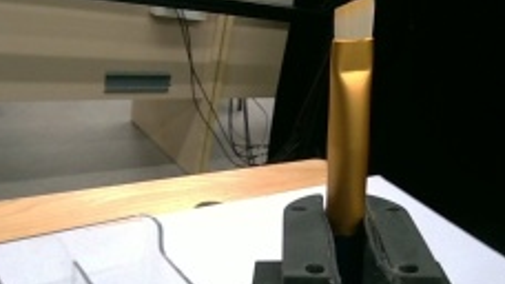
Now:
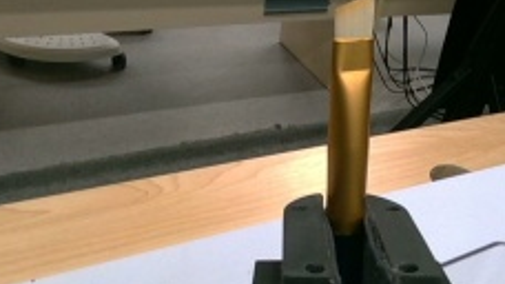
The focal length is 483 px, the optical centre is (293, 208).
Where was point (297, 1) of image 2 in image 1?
[137, 81]
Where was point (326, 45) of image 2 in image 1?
[175, 121]
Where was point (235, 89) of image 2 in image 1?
[80, 163]
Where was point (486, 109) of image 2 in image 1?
hidden
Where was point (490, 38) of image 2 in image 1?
[311, 117]
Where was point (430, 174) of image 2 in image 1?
[194, 208]
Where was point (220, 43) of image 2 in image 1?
[68, 120]
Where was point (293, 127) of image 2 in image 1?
hidden
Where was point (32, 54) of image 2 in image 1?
out of view
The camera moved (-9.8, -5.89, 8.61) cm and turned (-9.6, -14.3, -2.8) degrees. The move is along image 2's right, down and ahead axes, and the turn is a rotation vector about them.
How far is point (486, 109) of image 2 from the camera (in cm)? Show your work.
Match in image 1: hidden, so can't triangulate
Depth ≈ 149.2 cm
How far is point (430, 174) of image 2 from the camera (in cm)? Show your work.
Match in image 1: (194, 208)
Lens distortion: small
Without the rotation = (194, 208) rotated by (9.6, 14.3, 2.8) degrees = (318, 125)
Shift in x = 318 − 430 = -112 px
Pixels from centre = 318 − 293 = 25 px
Depth = (focal length × move right − pixels from centre × move ahead) ÷ shift = (483 × (-9.8) − 25 × 8.61) ÷ (-112) = (-4733.4 − 215.25) ÷ (-112) = -4948.65 ÷ (-112) = 44.2 cm
